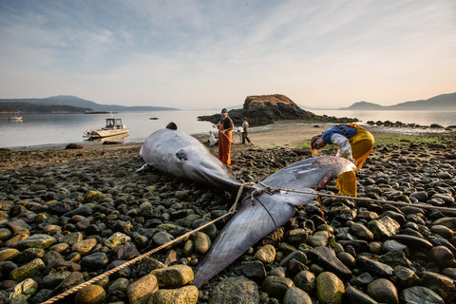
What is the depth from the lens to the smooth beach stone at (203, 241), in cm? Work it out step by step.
Edges: (201, 231), (201, 254)
Physical span parallel to the image plane: about 30.5 cm
Span in pixels = 254 - 231 = 23 px
Focal length: about 210 px
Depth = focal length * physical span / span in pixels = 210 * 30.5 / 23 = 278.5 cm
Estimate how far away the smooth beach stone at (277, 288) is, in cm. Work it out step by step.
Edges: (262, 285), (293, 285)
Physical span parallel to the image plane: about 32.2 cm
Span in pixels = 293 - 262 = 31 px
Depth = focal length * physical span / span in pixels = 210 * 32.2 / 31 = 218.1 cm
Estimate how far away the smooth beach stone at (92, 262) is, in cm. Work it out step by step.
Edges: (80, 265), (108, 257)
Physical span parallel to the image plane: about 33.0 cm
Span in pixels = sqrt((108 - 80)^2 + (265 - 257)^2) = 29 px
Depth = focal length * physical span / span in pixels = 210 * 33.0 / 29 = 239.0 cm
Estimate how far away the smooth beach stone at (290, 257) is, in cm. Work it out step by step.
Edges: (280, 261), (307, 259)
Physical span parallel to the image plane: about 32.7 cm
Span in pixels = sqrt((307 - 280)^2 + (261 - 259)^2) = 27 px
Depth = focal length * physical span / span in pixels = 210 * 32.7 / 27 = 254.3 cm
